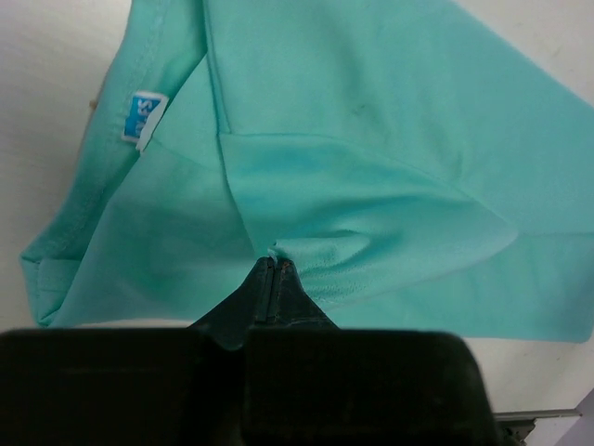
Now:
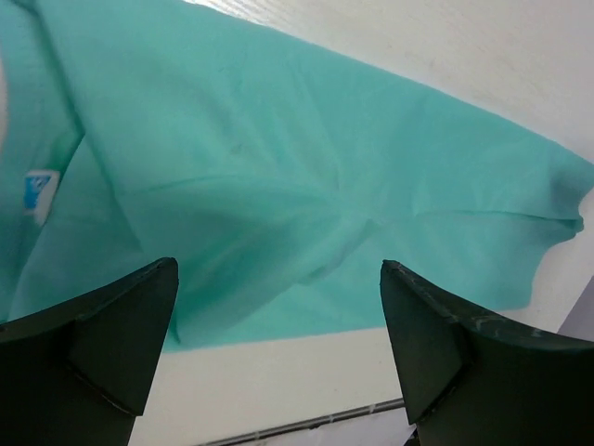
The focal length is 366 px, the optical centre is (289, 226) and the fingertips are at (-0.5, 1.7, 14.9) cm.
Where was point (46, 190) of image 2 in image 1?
[152, 116]
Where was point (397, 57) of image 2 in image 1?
[526, 35]
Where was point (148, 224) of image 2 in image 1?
[244, 171]
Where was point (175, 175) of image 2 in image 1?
[287, 124]
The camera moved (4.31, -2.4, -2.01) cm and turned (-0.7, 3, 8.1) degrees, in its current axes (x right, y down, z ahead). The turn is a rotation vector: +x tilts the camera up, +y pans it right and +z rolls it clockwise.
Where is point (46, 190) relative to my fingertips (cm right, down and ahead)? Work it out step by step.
Same point in image 1: (152, 116)
Lens distortion: small
Without the rotation = (152, 116) rotated by (0.7, -3, -8.1) degrees = (114, 131)
Parallax in x = 114 - 46 = 68 px
Pixels from centre = 114 - 289 = -175 px
Depth = (focal length × move right - pixels from centre × move ahead) / parallax = (366 × 4.31 - (-175) × (-2.01)) / 68 = (1577.46 - 351.75) / 68 = 1225.71 / 68 = 18.0 cm
Right of the camera ≈ -12.1 cm
Down from the camera ≈ -1.8 cm
Offset = (right, down, depth) - fingertips = (-12.1, -1.8, 18.0) - (-0.5, 1.7, 14.9) = (-11.6, -3.5, 3.1) cm
Is that point where the fingertips would close? no
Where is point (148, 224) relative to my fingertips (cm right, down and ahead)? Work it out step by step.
Same point in image 1: (244, 171)
Lens distortion: small
Without the rotation = (244, 171) rotated by (0.7, -3, -8.1) degrees = (217, 174)
Parallax in x = 217 - 148 = 69 px
Pixels from centre = 217 - 289 = -72 px
Depth = (focal length × move right - pixels from centre × move ahead) / parallax = (366 × 4.31 - (-72) × (-2.01)) / 69 = (1577.46 - 144.72) / 69 = 1432.74 / 69 = 20.8 cm
Right of the camera = (x - centre x) × depth / focal length = (148 - 289) × 20.8 / 366 = -8.0 cm
Down from the camera = (y - centre y) × depth / focal length = (224 - 226) × 20.8 / 366 = -0.1 cm
Offset = (right, down, depth) - fingertips = (-8.0, -0.1, 20.8) - (-0.5, 1.7, 14.9) = (-7.5, -1.8, 5.9) cm
Is that point where the fingertips would close? no
